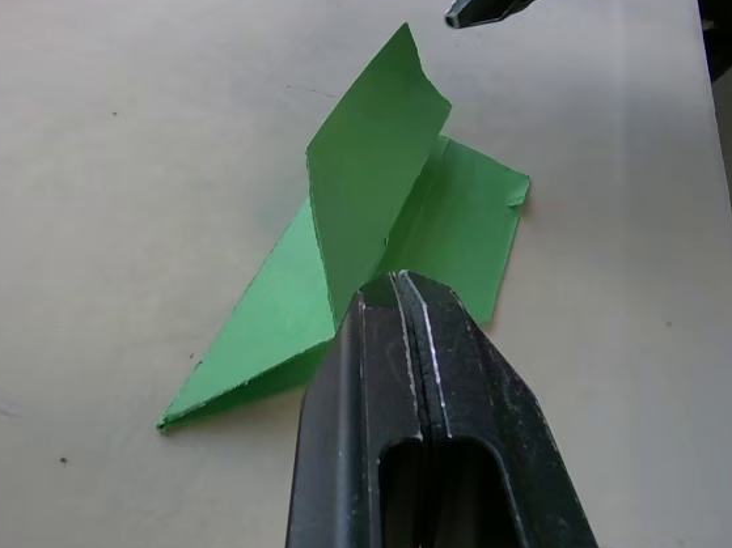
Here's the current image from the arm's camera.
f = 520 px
front-most of the point at (571, 293), the point at (519, 135):
The point at (571, 293).
distance between the point at (688, 164) and the point at (299, 457):
234mm.
camera-to-point at (299, 457) distance:
64mm.
nearest pick (the point at (261, 255), the point at (622, 283)):
The point at (261, 255).
depth of the point at (688, 164):
228mm.
camera-to-point at (610, 313) distance:
175mm.
